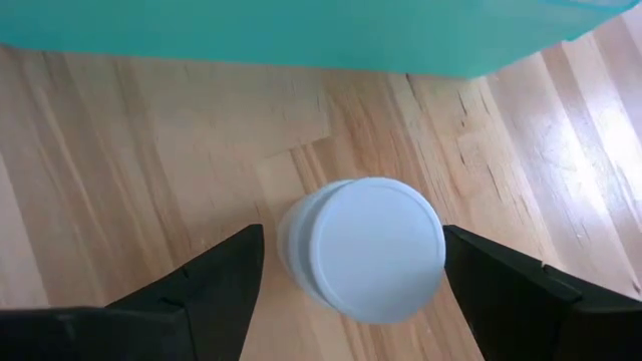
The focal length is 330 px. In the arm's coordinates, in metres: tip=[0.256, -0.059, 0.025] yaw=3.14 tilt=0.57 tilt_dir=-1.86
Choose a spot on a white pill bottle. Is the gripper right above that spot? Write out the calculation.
White pill bottle: pixel (365, 246)
Spot straight below the gripper: (357, 238)
Error right in the image ≈ -0.005 m, ignoring height (the point only appears right of the landing spot because of the viewpoint)
Error up in the image ≈ -0.002 m
Image right, in the arm's axes = (cos(yaw), sin(yaw)) = (cos(3.14), sin(3.14)) = (-1.000, 0.002)
Image up, in the arm's axes = (-sin(yaw), cos(yaw)) = (-0.002, -1.000)
Move = error right · image right + error up · image up = -0.005 · (-1.000, 0.002) + (-0.002) · (-0.002, -1.000) = (0.005, 0.002) m
Target = tip + move = (0.256, -0.059) + (0.005, 0.002) = (0.261, -0.057) m
Length of the move = √(0.005² + 0.002²) = 0.005 m
Lined up (within 0.02 m)? 0.005 < 0.02, so yes
